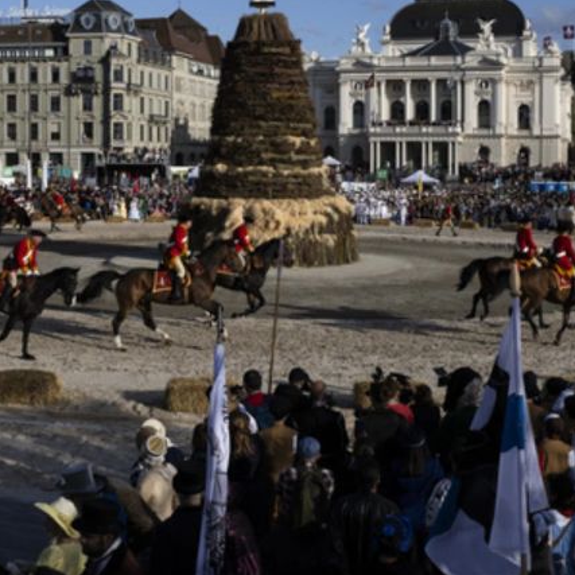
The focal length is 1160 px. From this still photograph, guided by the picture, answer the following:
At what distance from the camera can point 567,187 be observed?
63.4 meters

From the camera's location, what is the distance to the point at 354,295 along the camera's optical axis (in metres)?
29.0

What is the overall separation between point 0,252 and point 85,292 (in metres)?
20.0

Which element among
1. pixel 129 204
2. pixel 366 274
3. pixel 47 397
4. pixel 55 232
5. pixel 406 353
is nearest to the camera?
pixel 47 397

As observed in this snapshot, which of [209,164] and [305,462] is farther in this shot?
[209,164]

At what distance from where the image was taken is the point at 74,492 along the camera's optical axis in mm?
7284

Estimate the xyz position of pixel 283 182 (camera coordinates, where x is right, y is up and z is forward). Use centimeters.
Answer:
(-12, 310, 3433)

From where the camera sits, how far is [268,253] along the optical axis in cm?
2470

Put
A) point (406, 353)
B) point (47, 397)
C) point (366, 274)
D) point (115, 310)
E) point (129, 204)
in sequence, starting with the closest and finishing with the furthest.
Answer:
point (47, 397) < point (406, 353) < point (115, 310) < point (366, 274) < point (129, 204)

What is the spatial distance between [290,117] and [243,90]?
1.61 metres

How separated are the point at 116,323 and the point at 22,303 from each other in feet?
5.92

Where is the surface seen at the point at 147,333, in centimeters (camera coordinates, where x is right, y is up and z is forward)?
(-273, -89, 2280)

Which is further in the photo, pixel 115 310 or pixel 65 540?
pixel 115 310

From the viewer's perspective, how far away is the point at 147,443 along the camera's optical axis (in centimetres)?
892

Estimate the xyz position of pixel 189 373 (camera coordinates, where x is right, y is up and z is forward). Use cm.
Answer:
(-158, -138, 1875)

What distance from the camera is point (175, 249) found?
21.2m

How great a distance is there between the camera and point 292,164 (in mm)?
34631

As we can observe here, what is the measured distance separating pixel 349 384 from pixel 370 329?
5745mm

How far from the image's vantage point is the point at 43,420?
15317 mm

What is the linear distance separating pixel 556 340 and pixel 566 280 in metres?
1.20

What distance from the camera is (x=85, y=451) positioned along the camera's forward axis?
536 inches

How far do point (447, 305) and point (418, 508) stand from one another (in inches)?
754

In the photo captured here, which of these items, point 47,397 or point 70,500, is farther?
point 47,397
